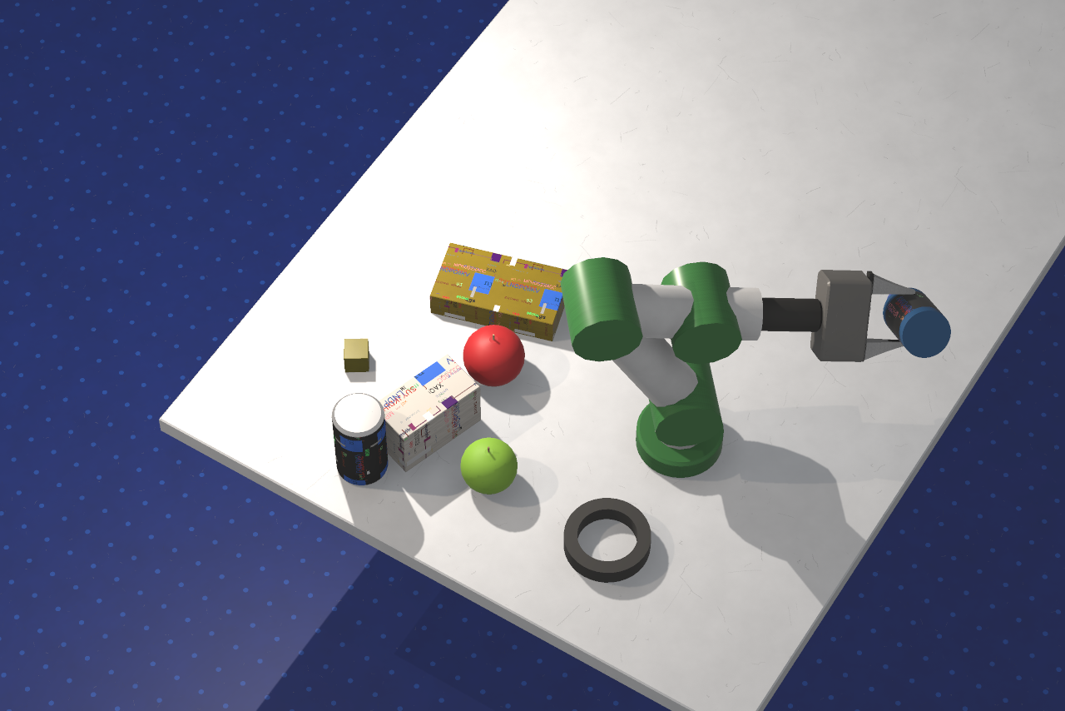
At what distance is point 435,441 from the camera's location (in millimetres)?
3708

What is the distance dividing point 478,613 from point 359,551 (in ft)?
0.699

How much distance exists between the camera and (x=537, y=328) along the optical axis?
12.501 ft

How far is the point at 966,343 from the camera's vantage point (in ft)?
12.552

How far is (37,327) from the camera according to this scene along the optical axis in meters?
4.652

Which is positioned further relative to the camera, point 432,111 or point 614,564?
point 432,111

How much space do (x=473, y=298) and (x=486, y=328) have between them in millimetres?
76

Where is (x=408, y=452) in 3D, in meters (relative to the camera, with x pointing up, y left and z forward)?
(-0.123, 0.158, 3.677)

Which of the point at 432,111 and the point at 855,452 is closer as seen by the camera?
the point at 855,452

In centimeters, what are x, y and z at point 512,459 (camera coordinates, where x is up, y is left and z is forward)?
(-13.1, 2.5, 365.9)

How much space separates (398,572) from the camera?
4.395 m

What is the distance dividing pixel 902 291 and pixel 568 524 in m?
0.508

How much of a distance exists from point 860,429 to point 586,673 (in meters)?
0.749

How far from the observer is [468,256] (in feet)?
12.651

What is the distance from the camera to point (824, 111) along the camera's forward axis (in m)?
4.050

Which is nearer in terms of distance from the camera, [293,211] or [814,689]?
[814,689]

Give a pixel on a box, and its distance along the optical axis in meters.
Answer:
[498,291], 3.823 meters

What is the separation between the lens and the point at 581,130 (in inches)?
158.68
